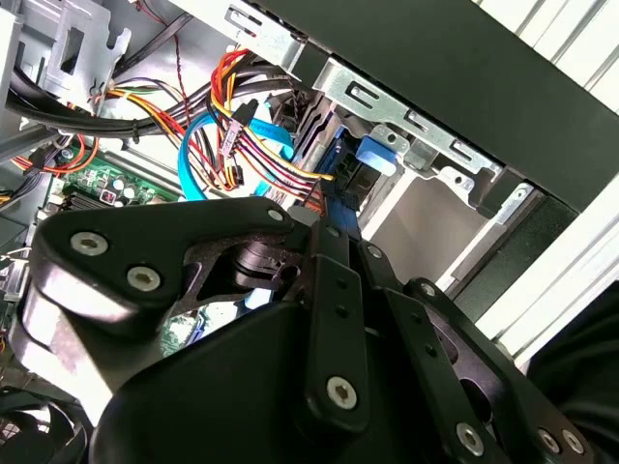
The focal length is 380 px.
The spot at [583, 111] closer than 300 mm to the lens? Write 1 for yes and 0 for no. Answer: 1
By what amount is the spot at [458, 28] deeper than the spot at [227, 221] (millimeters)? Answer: Something like 28 mm.
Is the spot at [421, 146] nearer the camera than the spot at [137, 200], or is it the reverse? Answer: Should be the spot at [421, 146].
